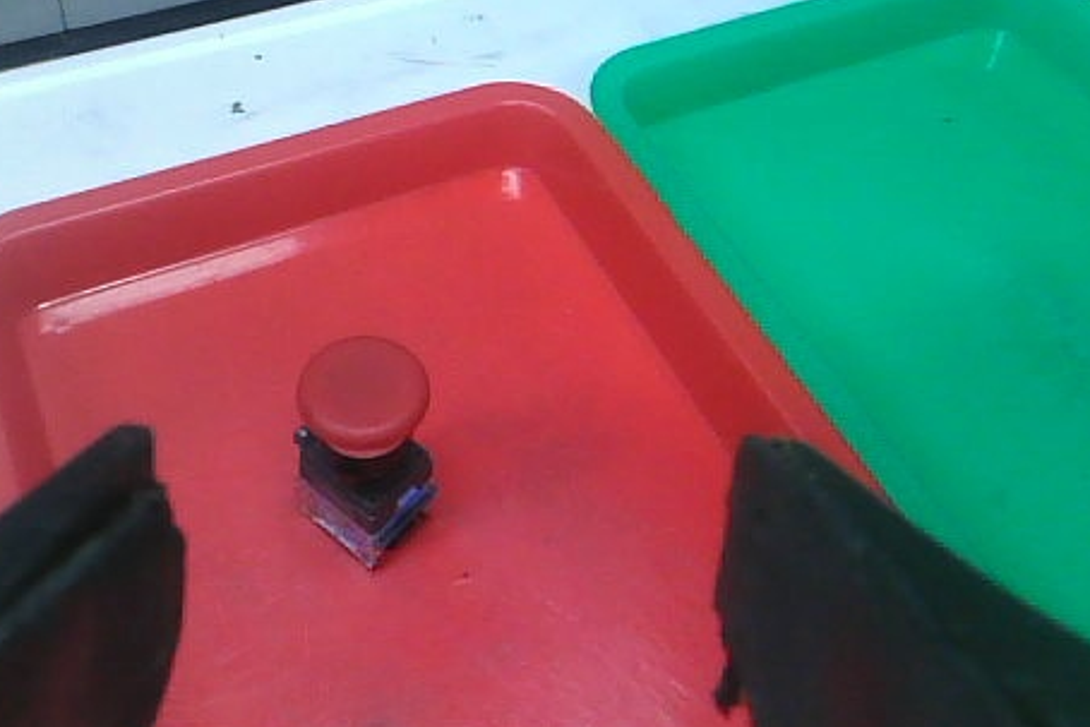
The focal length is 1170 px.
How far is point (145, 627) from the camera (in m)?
0.099
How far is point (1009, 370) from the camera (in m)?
0.448
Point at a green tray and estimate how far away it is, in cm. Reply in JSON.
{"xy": [951, 178], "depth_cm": 51.6}
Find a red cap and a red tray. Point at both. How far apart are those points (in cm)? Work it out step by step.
Red cap: at (363, 392), depth ≈ 33.5 cm
Red tray: at (493, 694), depth ≈ 35.7 cm
Gap in the image plane ≈ 10.1 cm
Depth gap = 35.7 - 33.5 = 2.2 cm
Total distance = √(gap in the image plane² + depth gap²) = √(10.1² + 2.2²) = 10.3 cm
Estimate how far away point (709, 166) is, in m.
0.514
